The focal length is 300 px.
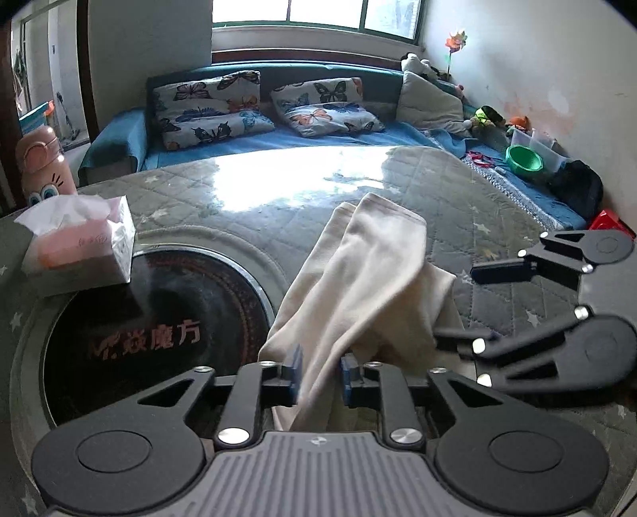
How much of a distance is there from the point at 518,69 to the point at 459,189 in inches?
84.40

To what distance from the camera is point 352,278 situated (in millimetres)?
227

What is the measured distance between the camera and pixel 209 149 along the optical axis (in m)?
1.21

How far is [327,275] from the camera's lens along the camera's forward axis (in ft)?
0.77

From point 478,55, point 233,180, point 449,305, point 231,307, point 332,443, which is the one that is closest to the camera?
point 332,443

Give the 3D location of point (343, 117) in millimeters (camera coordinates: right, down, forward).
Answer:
(135, -925, 1500)

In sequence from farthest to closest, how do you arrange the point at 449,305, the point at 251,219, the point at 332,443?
1. the point at 251,219
2. the point at 449,305
3. the point at 332,443

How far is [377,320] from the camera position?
182 mm

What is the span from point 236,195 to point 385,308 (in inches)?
10.67

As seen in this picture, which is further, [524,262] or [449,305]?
[449,305]

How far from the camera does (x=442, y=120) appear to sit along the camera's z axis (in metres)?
1.78

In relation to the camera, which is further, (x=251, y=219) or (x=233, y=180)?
(x=233, y=180)

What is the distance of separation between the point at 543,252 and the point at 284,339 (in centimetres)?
19.1

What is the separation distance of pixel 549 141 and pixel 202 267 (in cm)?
211.4

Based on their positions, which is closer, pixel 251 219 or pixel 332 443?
pixel 332 443

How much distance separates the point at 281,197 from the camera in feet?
1.22

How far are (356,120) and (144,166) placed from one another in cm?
116.6

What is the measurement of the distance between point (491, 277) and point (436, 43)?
10.073 feet

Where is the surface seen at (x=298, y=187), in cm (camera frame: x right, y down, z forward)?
(-3.0, -12.6, 39.4)

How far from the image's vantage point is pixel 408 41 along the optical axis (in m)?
2.18

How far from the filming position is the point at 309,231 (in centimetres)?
32.7

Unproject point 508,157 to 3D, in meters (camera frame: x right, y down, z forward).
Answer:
(1.140, -0.738, 1.413)

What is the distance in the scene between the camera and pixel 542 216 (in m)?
1.14
